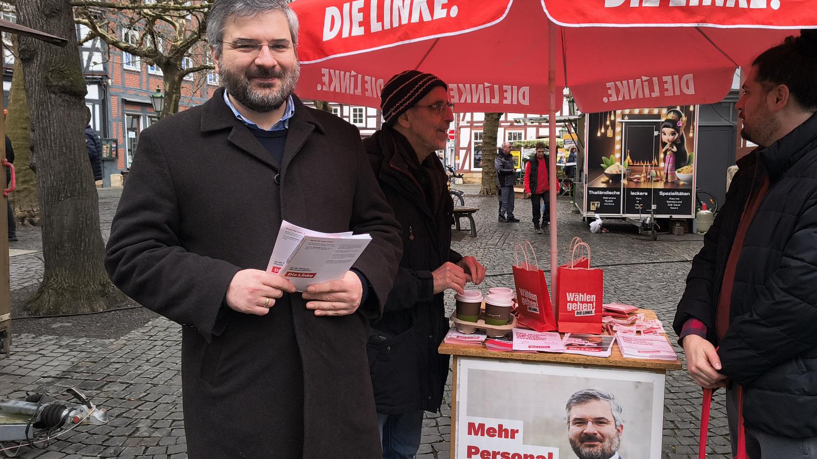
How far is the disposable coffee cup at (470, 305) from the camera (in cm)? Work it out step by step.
Edges: (469, 289), (469, 321)
Actual size ≈ 11.9 cm
Size in pixels = 321 - 289 = 32 px
Focal length ≈ 670 px
Distance from the camera = focal length * actual size / size in pixels = 670 * 11.9 / 32 = 249.2 cm
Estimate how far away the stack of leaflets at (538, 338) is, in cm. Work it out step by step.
Edges: (512, 340), (563, 343)
Actual size ≈ 18.3 cm
Size in pixels = sqrt((563 - 512)^2 + (343 - 340)^2) = 51 px
Distance from the camera = focal length * actual size / size in pixels = 670 * 18.3 / 51 = 240.4 cm
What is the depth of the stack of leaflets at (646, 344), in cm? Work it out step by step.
Edges: (618, 344), (673, 349)
Actual size ≈ 19.4 cm
Size in pixels = sqrt((673 - 618)^2 + (349 - 344)^2) = 55 px
Distance from the camera = focal length * actual size / size in pixels = 670 * 19.4 / 55 = 236.3 cm
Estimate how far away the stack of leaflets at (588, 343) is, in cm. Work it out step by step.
Edges: (562, 341), (612, 345)
Actual size ≈ 17.8 cm
Size in pixels = sqrt((612 - 562)^2 + (345 - 341)^2) = 50 px
Distance from the camera = focal length * actual size / size in pixels = 670 * 17.8 / 50 = 238.5 cm
